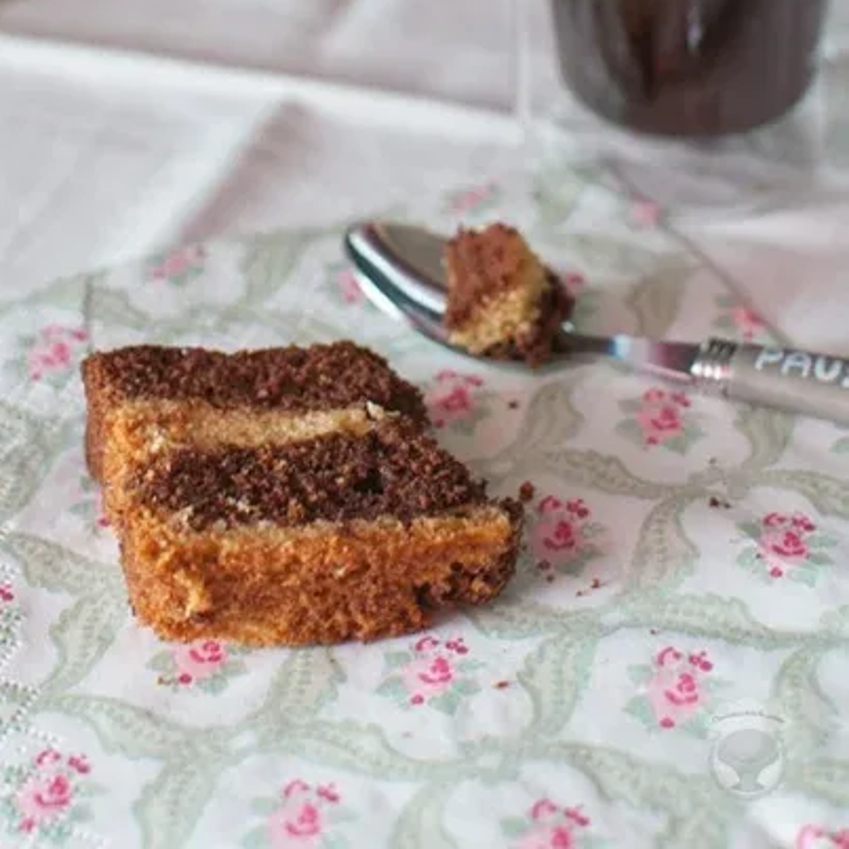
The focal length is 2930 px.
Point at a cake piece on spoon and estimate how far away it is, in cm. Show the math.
Location: (502, 295)
Edge pixels: (462, 230), (542, 363)
Apparent size = √((542 − 462)² + (363 − 230)²) = 155 px
Real size ≈ 3.0 cm
Distance from the camera = focal length × real size / apparent size = 2930 × 3.0 / 155 = 56.7 cm
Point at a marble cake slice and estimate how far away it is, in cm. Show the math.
Location: (312, 538)
Edge pixels: (123, 550), (519, 525)
Apparent size = √((519 − 123)² + (550 − 525)²) = 397 px
Real size ≈ 6.6 cm
Distance from the camera = focal length × real size / apparent size = 2930 × 6.6 / 397 = 48.7 cm
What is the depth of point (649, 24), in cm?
61.9
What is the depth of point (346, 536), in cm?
48.8
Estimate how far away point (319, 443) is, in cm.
51.4
